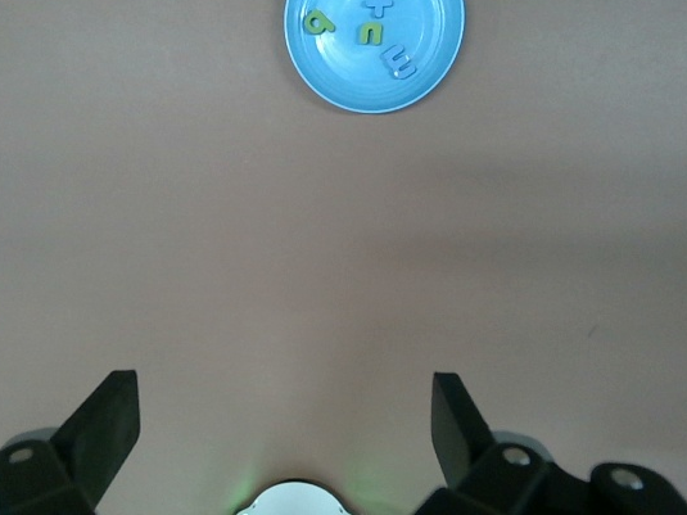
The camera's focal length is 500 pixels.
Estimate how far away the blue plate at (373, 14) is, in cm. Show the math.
True size ≈ 19.9 cm
Edges: (284, 18), (464, 18)
Size in pixels = 464 - 284 = 180 px
Distance = focal length * true size / size in pixels = 500 * 19.9 / 180 = 55.3 cm
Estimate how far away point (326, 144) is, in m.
0.607
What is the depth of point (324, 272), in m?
0.643
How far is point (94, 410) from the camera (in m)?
0.124
